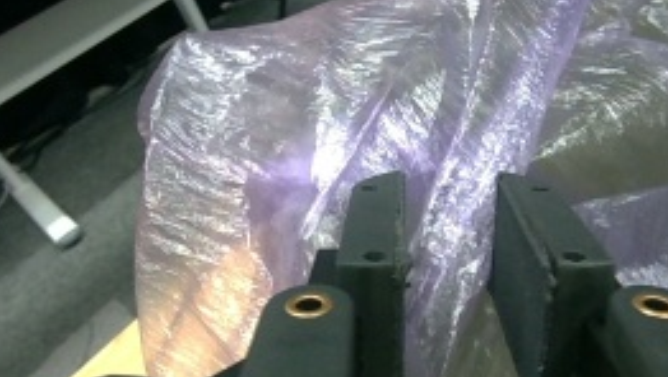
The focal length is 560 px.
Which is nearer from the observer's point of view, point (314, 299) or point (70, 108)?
point (314, 299)

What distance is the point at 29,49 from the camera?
1.702 meters

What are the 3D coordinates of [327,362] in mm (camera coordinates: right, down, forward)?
(-1, 20, 63)

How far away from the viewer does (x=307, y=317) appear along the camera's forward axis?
2.78 inches

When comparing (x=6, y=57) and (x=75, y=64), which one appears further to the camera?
(x=75, y=64)

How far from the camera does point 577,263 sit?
0.229ft

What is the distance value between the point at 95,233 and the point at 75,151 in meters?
0.428

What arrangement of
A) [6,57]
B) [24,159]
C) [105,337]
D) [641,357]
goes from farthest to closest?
1. [24,159]
2. [6,57]
3. [105,337]
4. [641,357]

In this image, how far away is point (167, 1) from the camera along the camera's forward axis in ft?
6.832

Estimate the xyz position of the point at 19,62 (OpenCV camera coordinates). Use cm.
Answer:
(-87.0, -35.0, 168.4)

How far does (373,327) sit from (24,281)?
1.623 metres

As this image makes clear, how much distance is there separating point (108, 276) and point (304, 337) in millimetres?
1465

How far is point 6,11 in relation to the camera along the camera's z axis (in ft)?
5.722

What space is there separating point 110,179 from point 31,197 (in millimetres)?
209

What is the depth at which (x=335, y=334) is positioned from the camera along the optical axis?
67mm

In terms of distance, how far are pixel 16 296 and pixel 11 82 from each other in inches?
24.01

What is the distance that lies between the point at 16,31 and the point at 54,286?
749 mm

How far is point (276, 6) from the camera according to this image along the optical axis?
2.167 m

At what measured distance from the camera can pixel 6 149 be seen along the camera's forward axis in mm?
1870

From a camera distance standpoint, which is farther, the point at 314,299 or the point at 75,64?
the point at 75,64

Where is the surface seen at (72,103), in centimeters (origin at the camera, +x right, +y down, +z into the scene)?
(-86.5, -28.3, 199.3)

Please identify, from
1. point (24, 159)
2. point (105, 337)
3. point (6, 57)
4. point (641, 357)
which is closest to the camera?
point (641, 357)

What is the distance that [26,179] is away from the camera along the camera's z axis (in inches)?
68.12
